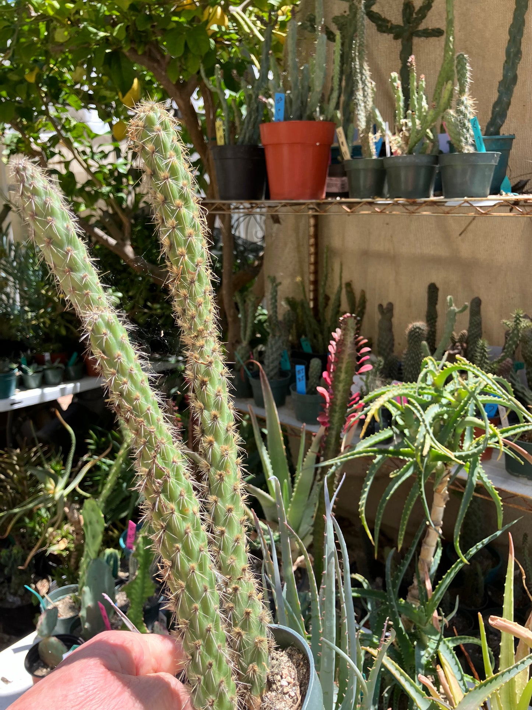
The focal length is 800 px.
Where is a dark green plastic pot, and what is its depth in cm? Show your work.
Position in the image: (467, 173)
Edge pixels: (441, 179), (496, 166)
Apparent span = √((496 - 441)² + (179 - 166)²) = 57 px
Physical span ≈ 12.8 cm
Depth = focal length · physical span / apparent span = 800 · 12.8 / 57 = 179.6 cm
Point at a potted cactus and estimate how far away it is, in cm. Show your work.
Position in the image: (242, 132)
Edge pixels: (236, 199), (270, 24)
Apparent span = √((270 - 236)² + (199 - 24)²) = 178 px
Physical span ≈ 50.1 cm
Depth = focal length · physical span / apparent span = 800 · 50.1 / 178 = 225.2 cm
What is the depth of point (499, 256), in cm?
215.7
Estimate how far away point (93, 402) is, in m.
3.062
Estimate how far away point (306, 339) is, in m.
2.445
